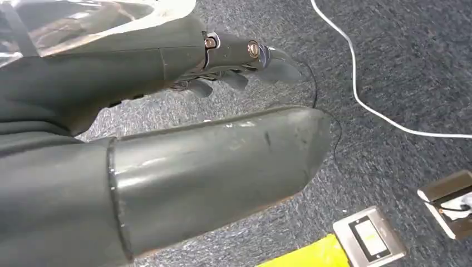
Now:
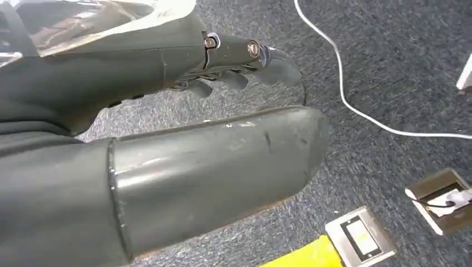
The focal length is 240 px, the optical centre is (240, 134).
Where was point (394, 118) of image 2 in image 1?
[408, 117]
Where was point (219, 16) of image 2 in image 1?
[230, 9]
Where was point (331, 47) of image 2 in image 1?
[345, 41]
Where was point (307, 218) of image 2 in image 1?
[315, 216]
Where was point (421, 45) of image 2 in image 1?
[441, 41]
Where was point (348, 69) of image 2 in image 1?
[362, 65]
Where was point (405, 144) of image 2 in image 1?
[419, 144]
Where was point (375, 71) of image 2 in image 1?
[391, 68]
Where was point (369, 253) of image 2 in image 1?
[378, 254]
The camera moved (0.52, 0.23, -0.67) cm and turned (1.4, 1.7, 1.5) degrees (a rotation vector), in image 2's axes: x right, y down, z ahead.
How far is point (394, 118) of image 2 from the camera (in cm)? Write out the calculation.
Same point in image 1: (408, 117)
Lens distortion: small
Without the rotation = (408, 117) rotated by (-1.4, -1.7, -1.5) degrees = (397, 119)
Shift in x = 397 - 394 = 3 px, too small to triangulate
Depth ≈ 61.9 cm
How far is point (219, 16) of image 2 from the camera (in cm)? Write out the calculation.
Same point in image 1: (230, 9)
Lens distortion: small
Without the rotation = (230, 9) rotated by (-1.4, -1.7, -1.5) degrees = (220, 17)
Shift in x = 220 - 219 = 1 px, too small to triangulate
Depth ≈ 94.3 cm
